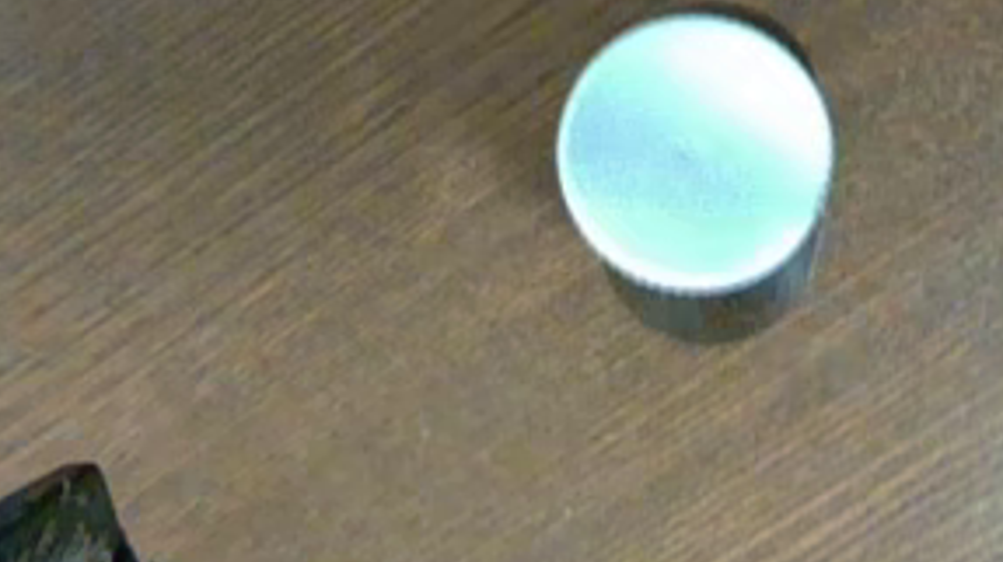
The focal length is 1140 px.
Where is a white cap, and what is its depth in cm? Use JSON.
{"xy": [693, 130], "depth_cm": 12.1}
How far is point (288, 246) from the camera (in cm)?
23.7
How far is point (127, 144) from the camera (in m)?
0.242
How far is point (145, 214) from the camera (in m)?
0.241
